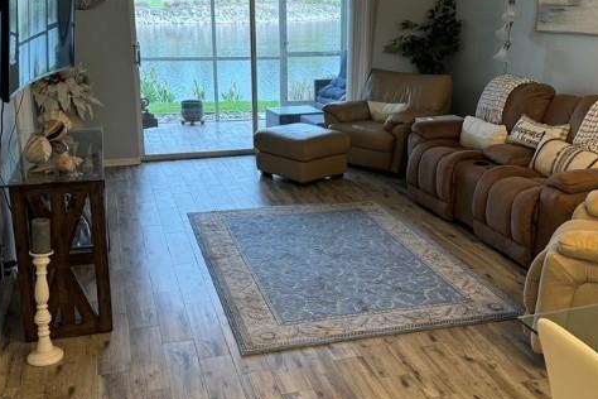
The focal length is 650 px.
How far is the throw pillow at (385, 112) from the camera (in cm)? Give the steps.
Opposite edges: (367, 104), (408, 107)
Physical size ≈ 38.6 cm
Apparent size = √((408 − 367)² + (107 − 104)²) = 41 px
Depth = focal length × physical size ÷ apparent size = 650 × 38.6 ÷ 41 = 612.0 cm
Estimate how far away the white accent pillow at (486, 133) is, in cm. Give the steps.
Opposite edges: (460, 133), (507, 133)
Physical size ≈ 36.4 cm
Apparent size = 507 − 460 = 47 px
Depth = focal length × physical size ÷ apparent size = 650 × 36.4 ÷ 47 = 503.4 cm
